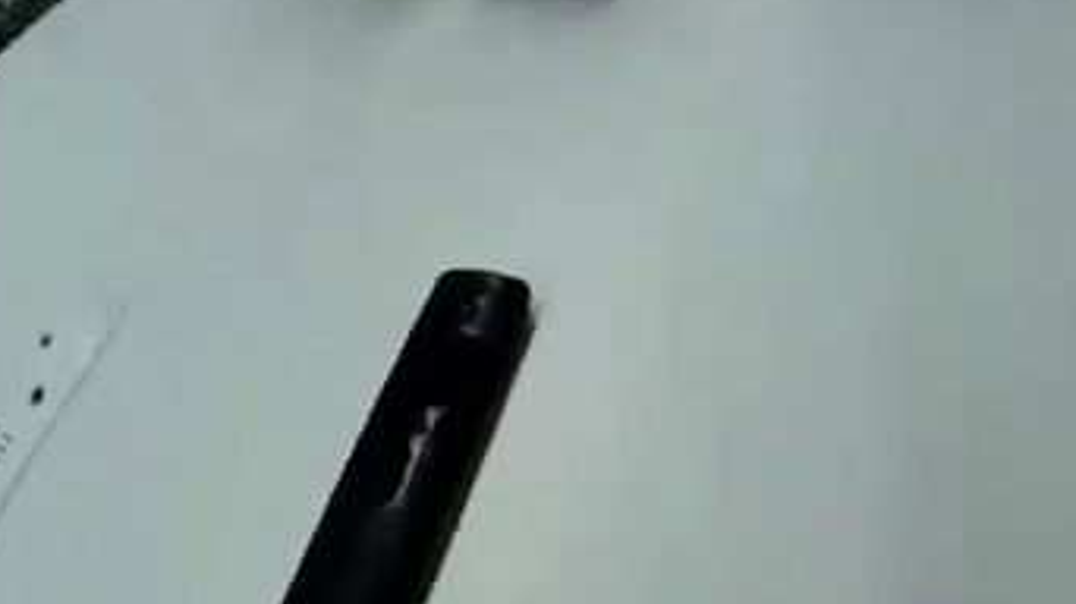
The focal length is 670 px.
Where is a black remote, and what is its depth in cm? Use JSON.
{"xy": [372, 561], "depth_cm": 19.4}
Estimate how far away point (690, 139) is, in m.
0.30
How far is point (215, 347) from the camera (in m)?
0.27
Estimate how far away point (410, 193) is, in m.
0.30
